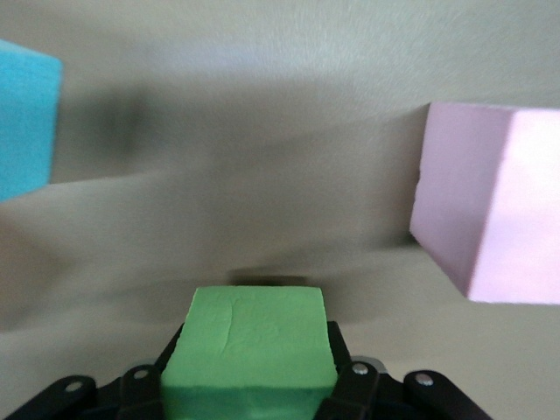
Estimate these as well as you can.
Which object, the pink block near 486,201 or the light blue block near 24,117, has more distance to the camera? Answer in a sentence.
Between the pink block near 486,201 and the light blue block near 24,117, the greater distance from the camera belongs to the light blue block.
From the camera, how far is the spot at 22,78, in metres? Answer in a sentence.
Seen from the camera, the spot at 22,78 lies at a depth of 0.125 meters.
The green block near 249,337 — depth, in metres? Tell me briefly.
The green block near 249,337 sits 0.126 meters from the camera.
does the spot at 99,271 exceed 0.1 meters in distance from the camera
yes
